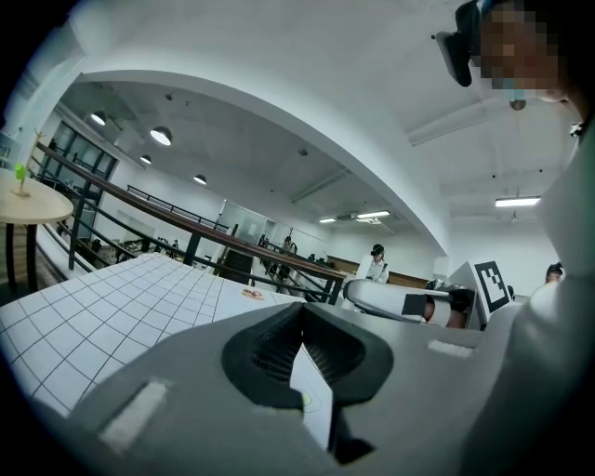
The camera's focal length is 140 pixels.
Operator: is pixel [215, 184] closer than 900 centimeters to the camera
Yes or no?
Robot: Yes.
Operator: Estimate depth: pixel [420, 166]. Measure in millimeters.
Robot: 1810
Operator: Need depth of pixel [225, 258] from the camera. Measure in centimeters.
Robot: 420.5
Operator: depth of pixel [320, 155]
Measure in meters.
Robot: 2.725
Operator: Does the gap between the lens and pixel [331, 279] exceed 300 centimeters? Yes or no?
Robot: No.
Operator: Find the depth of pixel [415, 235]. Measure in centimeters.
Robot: 354.2
